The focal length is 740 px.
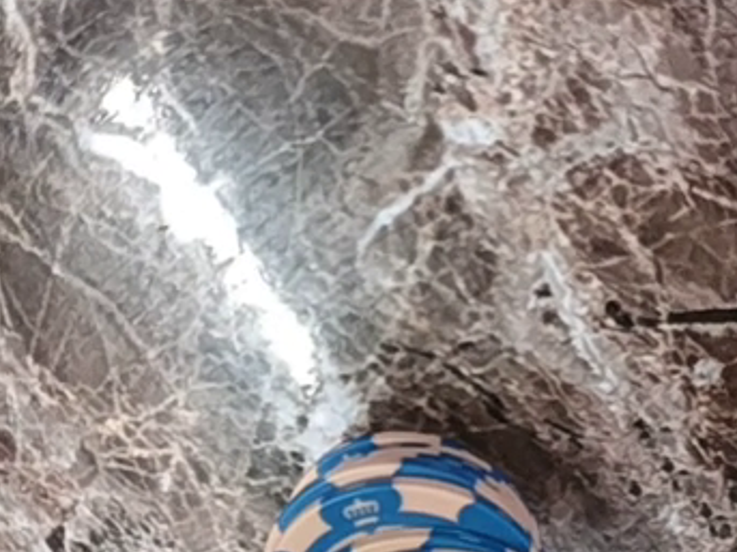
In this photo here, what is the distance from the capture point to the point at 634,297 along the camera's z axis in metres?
0.10

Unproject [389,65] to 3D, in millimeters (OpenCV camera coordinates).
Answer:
(3, -31, 104)

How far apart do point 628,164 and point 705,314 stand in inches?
1.01

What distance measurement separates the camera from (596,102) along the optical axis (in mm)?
100

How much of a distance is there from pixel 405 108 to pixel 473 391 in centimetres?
4.4

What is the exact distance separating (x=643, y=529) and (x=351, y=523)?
5.2 cm

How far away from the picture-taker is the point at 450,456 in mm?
102

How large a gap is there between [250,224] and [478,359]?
4.0 centimetres

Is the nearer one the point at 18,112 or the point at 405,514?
the point at 405,514

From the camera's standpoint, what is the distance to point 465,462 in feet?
0.34

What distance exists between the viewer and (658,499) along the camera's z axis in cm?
10.8

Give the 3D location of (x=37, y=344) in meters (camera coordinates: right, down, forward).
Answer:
(-0.059, 0.012, 0.121)

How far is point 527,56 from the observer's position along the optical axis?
101mm

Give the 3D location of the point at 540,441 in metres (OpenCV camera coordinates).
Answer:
(0.026, 0.026, 0.110)

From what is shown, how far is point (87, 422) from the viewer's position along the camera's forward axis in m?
0.12

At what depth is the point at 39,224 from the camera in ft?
0.39

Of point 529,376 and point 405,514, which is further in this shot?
point 529,376

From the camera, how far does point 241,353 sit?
0.377 ft

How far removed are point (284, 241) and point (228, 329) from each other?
17 millimetres

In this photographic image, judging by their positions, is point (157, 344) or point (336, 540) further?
point (157, 344)

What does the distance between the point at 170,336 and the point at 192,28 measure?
1.92 inches
